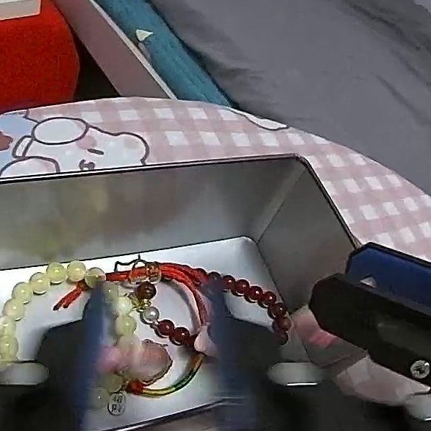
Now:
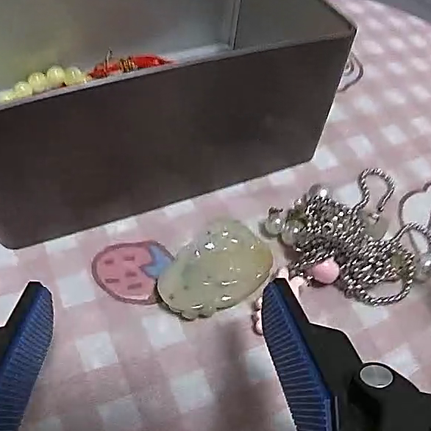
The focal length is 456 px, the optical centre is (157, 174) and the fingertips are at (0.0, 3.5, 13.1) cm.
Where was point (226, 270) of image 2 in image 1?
out of view
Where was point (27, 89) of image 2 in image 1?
[44, 278]
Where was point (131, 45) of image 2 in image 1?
[154, 227]
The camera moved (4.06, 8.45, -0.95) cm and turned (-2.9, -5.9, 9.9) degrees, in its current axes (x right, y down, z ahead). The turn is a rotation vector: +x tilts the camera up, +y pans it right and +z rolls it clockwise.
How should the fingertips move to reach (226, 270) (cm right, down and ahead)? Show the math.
In image 1: out of view, so can't triangulate
Depth: about 15.7 cm
Right of the camera = (x - centre x) * depth / focal length = (226 - 157) * 15.7 / 456 = 2.4 cm
Down from the camera = (y - centre y) * depth / focal length = (270 - 174) * 15.7 / 456 = 3.3 cm
Offset = (right, down, depth) - fingertips = (2.4, 3.3, 15.7) - (0.0, 3.5, 13.1) = (2.4, -0.2, 2.6) cm
Between the fingers? no
